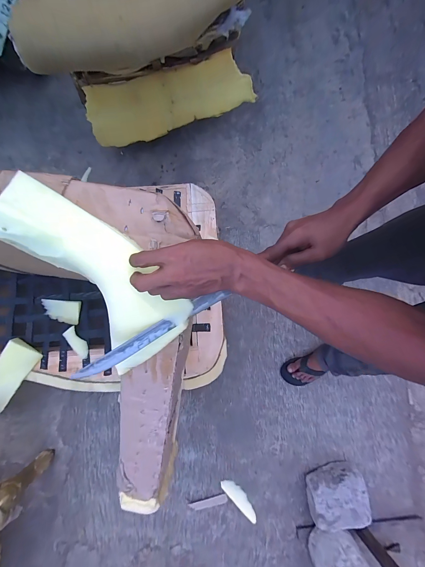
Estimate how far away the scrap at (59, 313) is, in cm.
93.9
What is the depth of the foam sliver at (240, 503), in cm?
94.8
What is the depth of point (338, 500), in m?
0.868
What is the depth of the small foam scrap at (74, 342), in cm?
92.2
